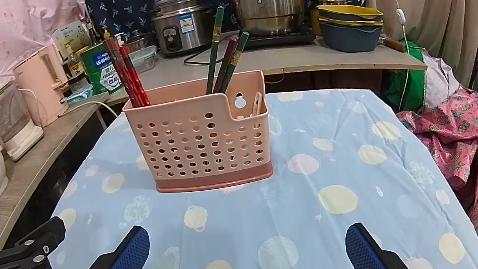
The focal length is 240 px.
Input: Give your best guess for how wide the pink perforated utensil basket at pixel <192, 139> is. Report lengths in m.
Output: Around 0.177 m, I'd say.
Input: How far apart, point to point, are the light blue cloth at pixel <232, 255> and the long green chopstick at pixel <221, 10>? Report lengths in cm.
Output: roughly 26.8 cm
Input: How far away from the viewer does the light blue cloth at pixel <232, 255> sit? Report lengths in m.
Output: Close to 0.270 m.
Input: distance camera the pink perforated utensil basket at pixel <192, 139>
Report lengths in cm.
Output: 30.6 cm.
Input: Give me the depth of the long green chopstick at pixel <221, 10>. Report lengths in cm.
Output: Around 21.2 cm.
